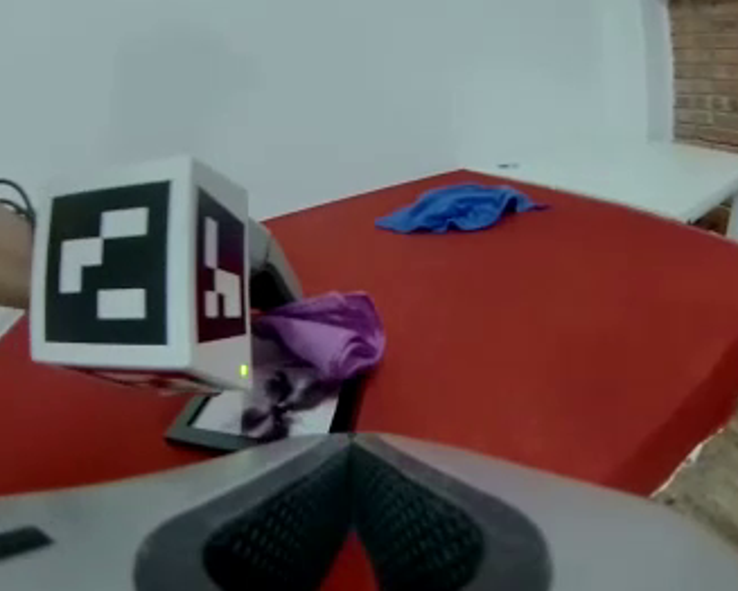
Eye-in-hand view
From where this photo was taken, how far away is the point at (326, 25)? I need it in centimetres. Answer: Estimated at 67 cm.
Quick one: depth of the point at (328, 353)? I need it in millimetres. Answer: That's 230 mm.
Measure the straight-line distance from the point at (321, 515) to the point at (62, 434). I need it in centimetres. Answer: Close to 35 cm.
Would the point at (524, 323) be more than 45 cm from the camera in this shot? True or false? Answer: False
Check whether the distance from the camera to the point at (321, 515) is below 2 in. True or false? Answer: False
